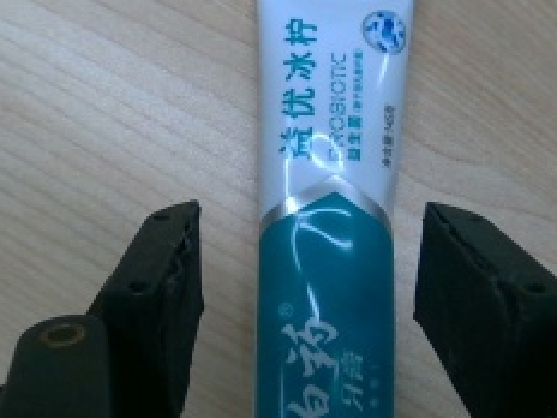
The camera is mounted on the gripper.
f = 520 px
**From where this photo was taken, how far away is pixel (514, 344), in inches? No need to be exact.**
3 in

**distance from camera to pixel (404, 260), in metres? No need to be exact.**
0.15 m

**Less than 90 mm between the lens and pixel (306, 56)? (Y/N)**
N

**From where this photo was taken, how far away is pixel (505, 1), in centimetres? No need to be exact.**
16 cm

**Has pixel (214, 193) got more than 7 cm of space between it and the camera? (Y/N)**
Y

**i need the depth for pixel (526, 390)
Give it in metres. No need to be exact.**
0.07 m

